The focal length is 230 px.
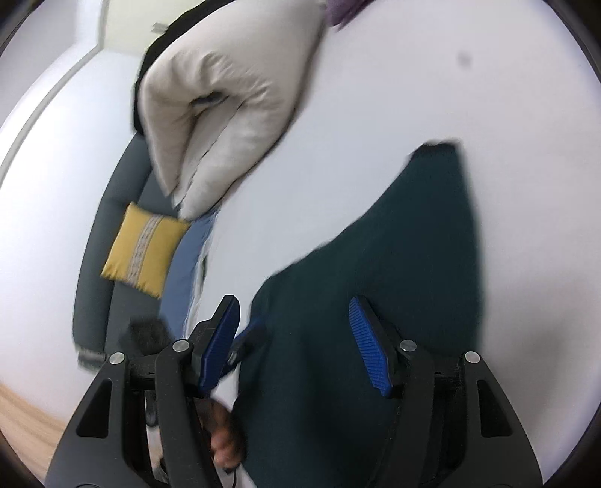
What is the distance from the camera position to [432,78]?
13.8 centimetres

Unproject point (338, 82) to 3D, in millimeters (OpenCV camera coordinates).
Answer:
(62, -247, 289)

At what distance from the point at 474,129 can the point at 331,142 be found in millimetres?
171

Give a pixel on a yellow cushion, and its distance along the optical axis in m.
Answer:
(144, 249), 1.178 m

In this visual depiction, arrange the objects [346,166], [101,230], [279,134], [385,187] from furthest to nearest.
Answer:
[101,230]
[279,134]
[346,166]
[385,187]

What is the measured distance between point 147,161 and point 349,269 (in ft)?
5.995

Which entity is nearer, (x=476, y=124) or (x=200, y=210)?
(x=476, y=124)

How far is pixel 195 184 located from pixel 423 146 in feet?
2.106

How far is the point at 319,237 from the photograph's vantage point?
216mm

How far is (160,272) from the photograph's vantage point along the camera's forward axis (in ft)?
3.866

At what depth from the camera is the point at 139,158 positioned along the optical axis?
4.510 feet

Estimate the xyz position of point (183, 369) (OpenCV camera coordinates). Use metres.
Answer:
(-0.041, 0.045, 0.066)

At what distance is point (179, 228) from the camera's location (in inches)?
50.76

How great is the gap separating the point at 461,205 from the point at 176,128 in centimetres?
65.4

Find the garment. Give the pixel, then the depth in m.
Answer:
[375, 282], 0.131 m

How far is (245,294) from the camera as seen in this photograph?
325mm

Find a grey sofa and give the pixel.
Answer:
[98,285]

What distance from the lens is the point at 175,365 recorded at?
0.210ft

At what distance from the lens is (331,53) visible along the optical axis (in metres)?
0.365

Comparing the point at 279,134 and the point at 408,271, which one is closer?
the point at 408,271
